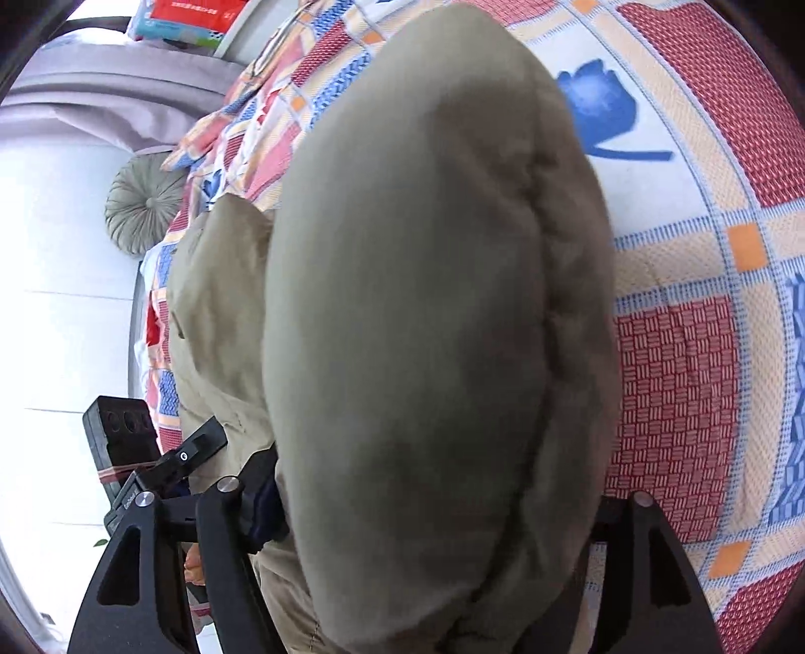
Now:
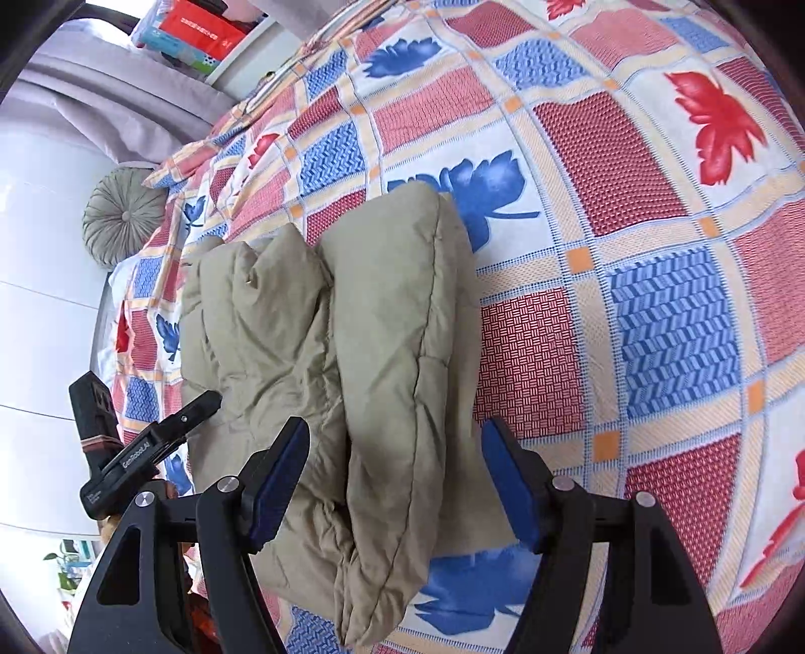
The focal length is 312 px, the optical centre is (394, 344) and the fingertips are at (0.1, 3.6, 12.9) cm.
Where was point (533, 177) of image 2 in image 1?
[646, 98]
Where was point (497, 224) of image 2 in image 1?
[607, 168]
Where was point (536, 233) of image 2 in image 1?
[673, 189]
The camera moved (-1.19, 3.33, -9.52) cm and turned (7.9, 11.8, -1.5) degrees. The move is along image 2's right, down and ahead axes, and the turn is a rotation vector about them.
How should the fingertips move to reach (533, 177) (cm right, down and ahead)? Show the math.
Same point in image 1: (646, 98)
Lens distortion: too large to triangulate
Estimated depth ≈ 17.2 cm
Right of the camera ≈ 9.3 cm
Down from the camera ≈ -11.2 cm
Offset = (right, down, depth) - fingertips = (9.3, -11.2, 17.2) - (0.1, 3.6, 12.9) = (9.2, -14.8, 4.3) cm
If I closed now, would that point be between the fingertips? no
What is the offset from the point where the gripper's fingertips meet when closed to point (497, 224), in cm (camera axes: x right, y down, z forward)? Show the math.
Same point in image 1: (607, 168)
Lens distortion: too large to triangulate
Estimated depth ≈ 18.4 cm
Right of the camera ≈ 6.8 cm
Down from the camera ≈ -7.8 cm
Offset = (right, down, depth) - fingertips = (6.8, -7.8, 18.4) - (0.1, 3.6, 12.9) = (6.7, -11.4, 5.5) cm
If I closed now, would that point be between the fingertips? no
